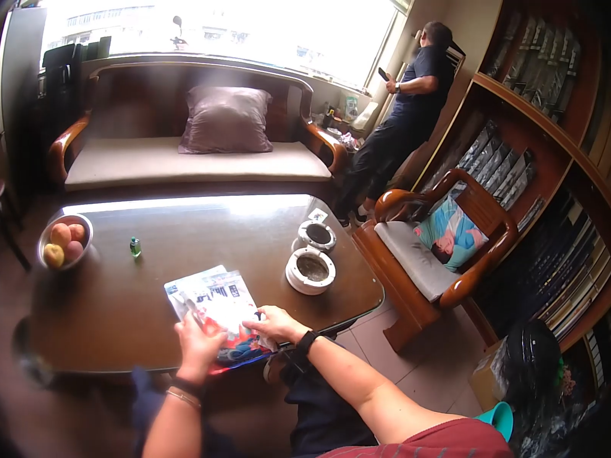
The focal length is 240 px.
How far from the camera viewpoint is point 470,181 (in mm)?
1371

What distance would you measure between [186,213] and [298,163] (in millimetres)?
810

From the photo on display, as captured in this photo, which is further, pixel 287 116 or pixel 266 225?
pixel 287 116

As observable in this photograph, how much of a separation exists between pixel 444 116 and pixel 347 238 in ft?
5.009

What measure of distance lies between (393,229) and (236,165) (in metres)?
0.920

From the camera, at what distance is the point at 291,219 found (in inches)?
35.76

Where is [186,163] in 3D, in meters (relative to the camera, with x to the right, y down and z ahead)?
(-0.619, -0.338, 1.078)

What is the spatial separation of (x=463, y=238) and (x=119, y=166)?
199.6 cm

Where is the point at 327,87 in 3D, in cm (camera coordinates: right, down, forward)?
(21.0, -124.4, 180.4)

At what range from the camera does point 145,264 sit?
1.789 ft

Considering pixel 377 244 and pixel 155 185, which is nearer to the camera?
pixel 155 185

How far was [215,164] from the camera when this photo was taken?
3.700 feet

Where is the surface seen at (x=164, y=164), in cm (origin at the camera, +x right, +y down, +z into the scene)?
(-72.7, -33.0, 102.4)

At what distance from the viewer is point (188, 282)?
20.38 inches

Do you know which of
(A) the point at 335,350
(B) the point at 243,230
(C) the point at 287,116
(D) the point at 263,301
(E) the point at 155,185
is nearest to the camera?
(A) the point at 335,350

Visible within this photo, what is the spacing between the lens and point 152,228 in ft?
2.032

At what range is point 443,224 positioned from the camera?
129.0 cm

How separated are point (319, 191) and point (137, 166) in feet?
3.436

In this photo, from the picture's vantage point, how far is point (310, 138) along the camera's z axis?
1.667 m

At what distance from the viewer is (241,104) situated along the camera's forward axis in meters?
1.255

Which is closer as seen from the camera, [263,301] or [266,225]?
[263,301]

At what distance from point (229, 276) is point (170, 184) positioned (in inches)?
28.06

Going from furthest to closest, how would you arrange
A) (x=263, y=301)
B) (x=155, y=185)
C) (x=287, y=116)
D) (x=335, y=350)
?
1. (x=287, y=116)
2. (x=155, y=185)
3. (x=263, y=301)
4. (x=335, y=350)
